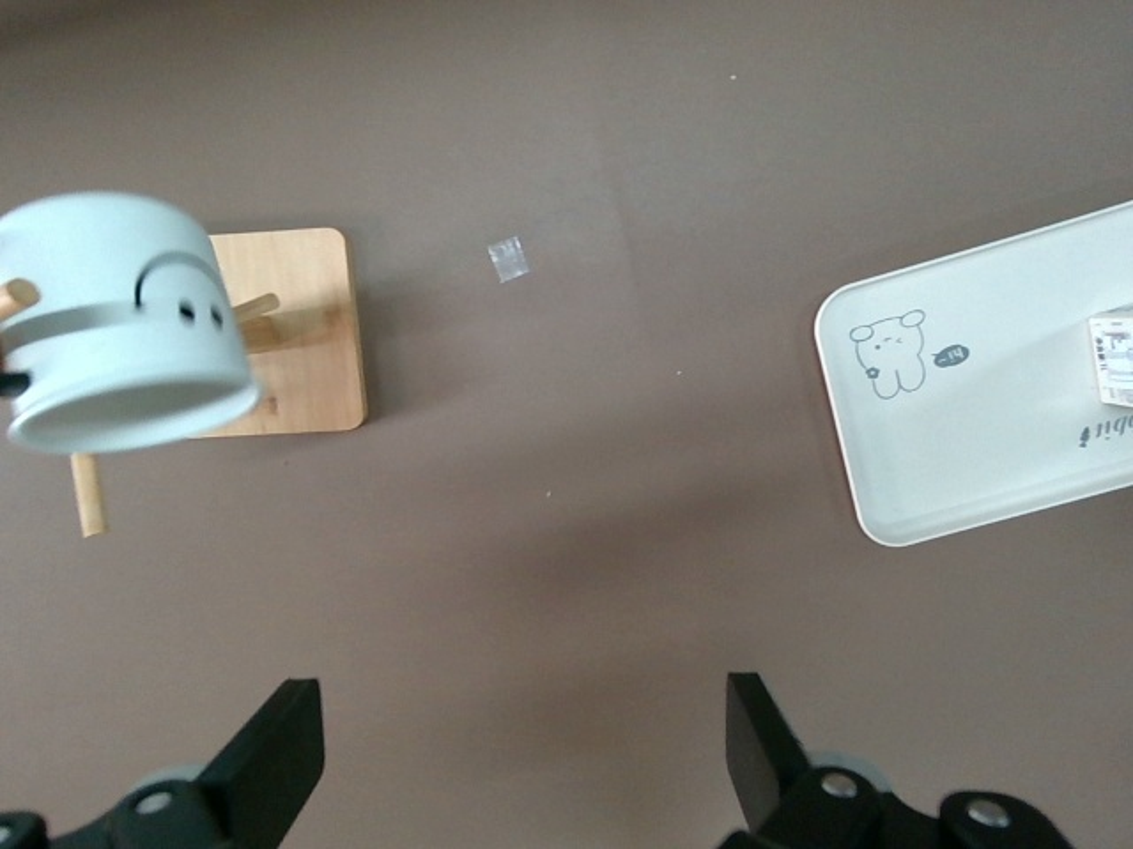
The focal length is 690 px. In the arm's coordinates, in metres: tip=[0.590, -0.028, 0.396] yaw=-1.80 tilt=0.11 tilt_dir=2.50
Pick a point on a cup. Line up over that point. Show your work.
Cup: at (126, 317)
Spot straight below the gripper: (581, 415)
Error right in the picture ≈ -0.167 m
Error up in the picture ≈ 0.088 m
Picture right, in the arm's axes = (cos(yaw), sin(yaw)) = (cos(-1.80), sin(-1.80)) = (-0.227, -0.974)
Picture up, in the arm's axes = (-sin(yaw), cos(yaw)) = (0.974, -0.227)
Move = error right × picture right + error up × picture up = -0.167 × (-0.227, -0.974) + 0.088 × (0.974, -0.227) = (0.124, 0.143) m
New position = tip + move = (0.590, -0.028) + (0.124, 0.143) = (0.714, 0.115) m
Length of the move = √(0.124² + 0.143²) = 0.189 m
Lined up already (within 0.02 m)? 0.189 ≥ 0.02, so no
